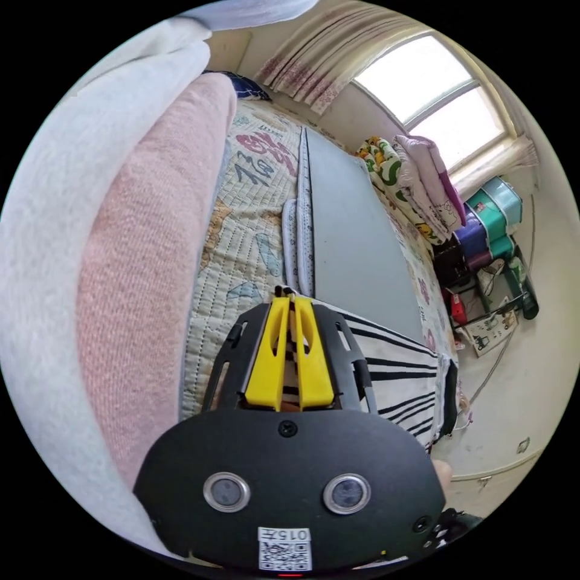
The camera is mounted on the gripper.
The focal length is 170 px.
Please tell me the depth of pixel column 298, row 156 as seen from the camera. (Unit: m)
0.535 m from the camera.
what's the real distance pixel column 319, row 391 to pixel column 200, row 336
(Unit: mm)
Around 178 mm, point to point.
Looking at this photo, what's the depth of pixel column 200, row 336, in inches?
Around 7.5 in.
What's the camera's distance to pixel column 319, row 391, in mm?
Around 64 mm.
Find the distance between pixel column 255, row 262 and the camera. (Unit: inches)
Maybe 11.0 in.
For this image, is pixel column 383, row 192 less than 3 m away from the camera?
Yes
